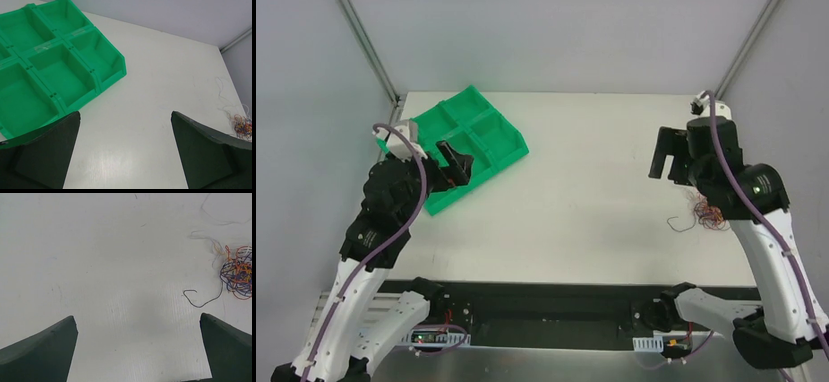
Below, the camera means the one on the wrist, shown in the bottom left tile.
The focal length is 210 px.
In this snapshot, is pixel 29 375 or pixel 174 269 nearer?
pixel 29 375

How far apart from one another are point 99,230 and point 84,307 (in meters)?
0.17

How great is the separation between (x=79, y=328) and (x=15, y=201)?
323 mm

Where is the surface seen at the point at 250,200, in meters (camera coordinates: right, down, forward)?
(0.272, -0.191, 0.453)

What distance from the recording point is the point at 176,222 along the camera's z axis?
46.6 cm

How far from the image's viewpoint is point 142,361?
45.6cm

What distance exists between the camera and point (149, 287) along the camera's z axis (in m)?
0.46

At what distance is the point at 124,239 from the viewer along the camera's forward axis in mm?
475

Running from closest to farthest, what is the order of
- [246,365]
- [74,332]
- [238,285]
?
1. [246,365]
2. [74,332]
3. [238,285]

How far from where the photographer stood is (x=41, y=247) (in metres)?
0.49

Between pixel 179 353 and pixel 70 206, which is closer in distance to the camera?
pixel 179 353

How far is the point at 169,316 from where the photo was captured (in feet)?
1.49

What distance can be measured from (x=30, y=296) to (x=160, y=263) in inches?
11.74

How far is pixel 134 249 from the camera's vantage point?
1.547 feet

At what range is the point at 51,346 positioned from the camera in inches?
4.24

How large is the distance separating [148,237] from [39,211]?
253 millimetres

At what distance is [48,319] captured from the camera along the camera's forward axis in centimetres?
48.1

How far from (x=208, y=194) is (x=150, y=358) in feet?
1.24

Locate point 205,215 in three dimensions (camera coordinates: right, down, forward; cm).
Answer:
(17.5, -15.8, 46.1)

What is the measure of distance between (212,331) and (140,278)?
0.35m

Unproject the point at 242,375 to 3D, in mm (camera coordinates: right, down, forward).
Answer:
(49, 37, 85)

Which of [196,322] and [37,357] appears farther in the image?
[196,322]

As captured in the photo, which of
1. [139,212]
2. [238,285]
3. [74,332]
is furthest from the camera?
[139,212]
